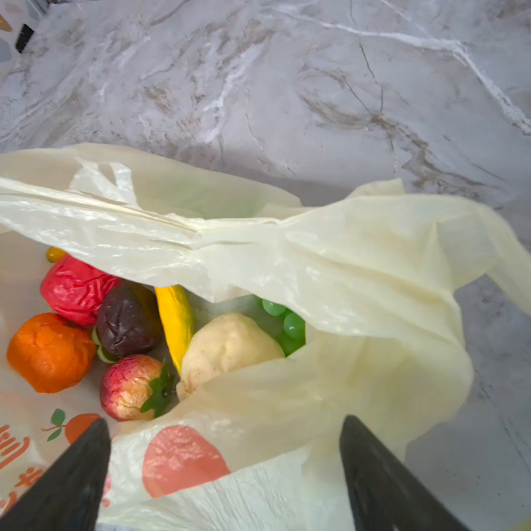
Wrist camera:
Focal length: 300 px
Q: What direction, left or right, puts the gripper in line with the peach at pixel x=132, y=388?
A: Left
Q: What's the approach distance from the fingertips to the peach at pixel x=132, y=388? Report lengths in mm. A rough figure will do.
A: 99 mm
Q: Is my end effector aligned on the banana at pixel x=174, y=317 inside 30 mm?
A: No
Q: What depth does the camera see the banana at pixel x=174, y=317 at? Report lengths in mm. A rough figure will do.
A: 242 mm
